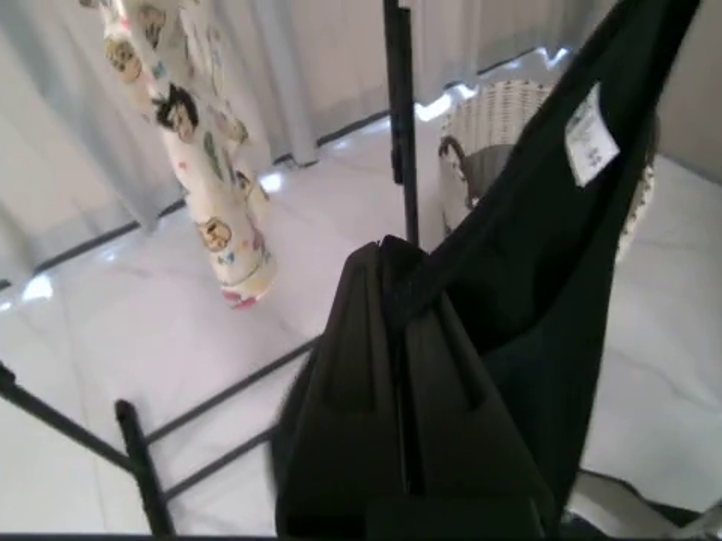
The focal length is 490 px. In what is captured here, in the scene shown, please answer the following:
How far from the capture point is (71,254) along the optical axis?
56.63 inches

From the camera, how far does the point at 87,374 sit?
3.926ft

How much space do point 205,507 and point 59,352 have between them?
2.021 feet

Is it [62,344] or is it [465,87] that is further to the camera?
[465,87]

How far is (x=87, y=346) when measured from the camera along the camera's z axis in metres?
1.25

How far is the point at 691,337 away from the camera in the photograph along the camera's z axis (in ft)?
3.59

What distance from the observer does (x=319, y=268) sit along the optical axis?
1331 mm

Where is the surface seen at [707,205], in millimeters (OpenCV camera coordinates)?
(912, -172, 1307)

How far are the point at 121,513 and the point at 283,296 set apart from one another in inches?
23.87

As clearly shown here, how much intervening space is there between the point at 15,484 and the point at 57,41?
1.02 meters

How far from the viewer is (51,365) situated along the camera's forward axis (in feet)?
4.02

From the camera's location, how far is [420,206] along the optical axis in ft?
4.72

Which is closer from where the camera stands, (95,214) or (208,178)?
(208,178)

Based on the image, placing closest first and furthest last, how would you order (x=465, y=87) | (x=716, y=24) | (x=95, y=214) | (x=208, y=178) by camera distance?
(x=208, y=178), (x=716, y=24), (x=95, y=214), (x=465, y=87)

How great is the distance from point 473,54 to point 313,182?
2.286 ft

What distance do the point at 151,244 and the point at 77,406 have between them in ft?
1.70

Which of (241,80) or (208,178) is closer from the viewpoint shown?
(208,178)

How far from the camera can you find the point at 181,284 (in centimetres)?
135.0

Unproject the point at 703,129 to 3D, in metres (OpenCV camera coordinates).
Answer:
(0.914, -0.376, 1.327)

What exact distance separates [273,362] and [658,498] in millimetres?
823

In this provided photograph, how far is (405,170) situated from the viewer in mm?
830

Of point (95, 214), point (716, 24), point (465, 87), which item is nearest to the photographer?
point (716, 24)

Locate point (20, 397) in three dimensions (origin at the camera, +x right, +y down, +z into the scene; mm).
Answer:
(-497, 186, 684)
